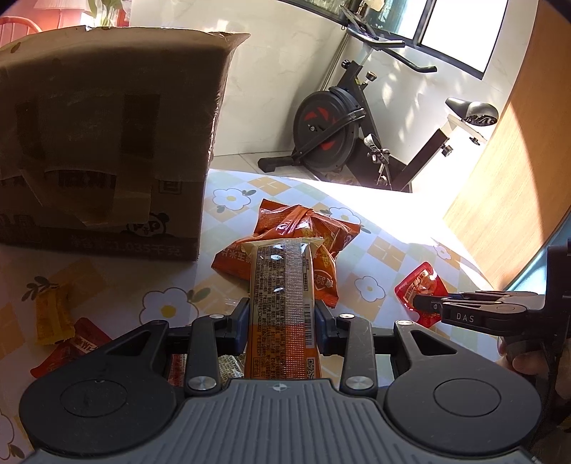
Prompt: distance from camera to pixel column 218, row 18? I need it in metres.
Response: Roughly 0.911 metres from the viewpoint.

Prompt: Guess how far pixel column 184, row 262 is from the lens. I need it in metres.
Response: I'd estimate 0.275 metres.

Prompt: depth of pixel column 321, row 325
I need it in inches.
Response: I'd estimate 4.4 inches.

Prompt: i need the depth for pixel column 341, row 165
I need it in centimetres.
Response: 135.5 centimetres from the camera.

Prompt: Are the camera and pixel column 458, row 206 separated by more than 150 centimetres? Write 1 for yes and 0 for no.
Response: 0

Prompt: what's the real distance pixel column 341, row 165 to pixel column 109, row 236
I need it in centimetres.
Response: Approximately 129.5 centimetres.

